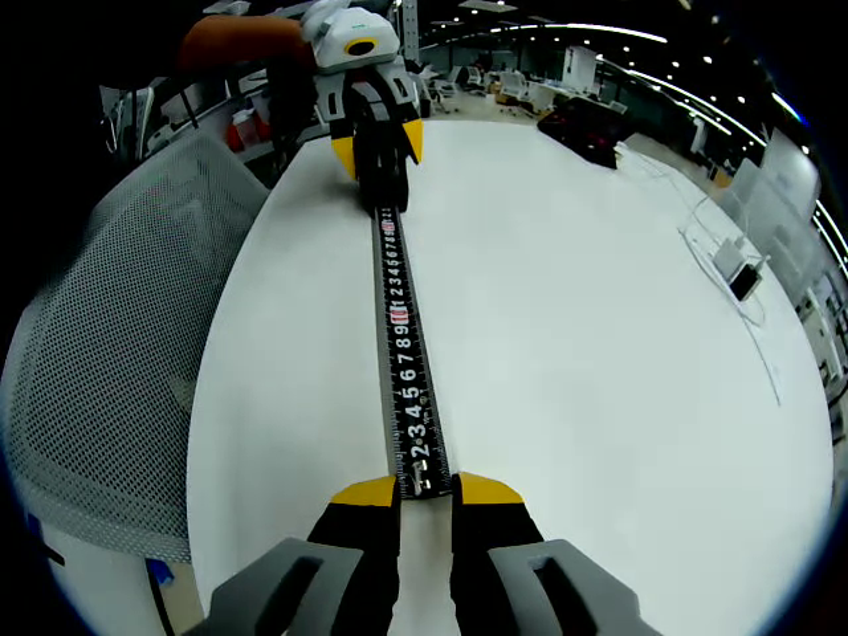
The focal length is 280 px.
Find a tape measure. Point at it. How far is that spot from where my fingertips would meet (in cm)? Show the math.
Where the fingertips would meet: pixel (434, 465), depth ≈ 12.5 cm
Tape measure: pixel (422, 469), depth ≈ 11.6 cm
Forward = object depth − fingertip depth = 11.6 − 12.5 = -0.9 cm
Right of the fingertips ≈ -0.6 cm
Down from the fingertips ≈ -0.3 cm
Straight-line distance = √(forward² + right² + down²) = √((-0.9)² + (-0.6)² + (-0.3)²) = 1.1 cm
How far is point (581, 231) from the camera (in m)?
0.225
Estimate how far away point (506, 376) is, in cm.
15.3
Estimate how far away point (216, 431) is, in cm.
13.3
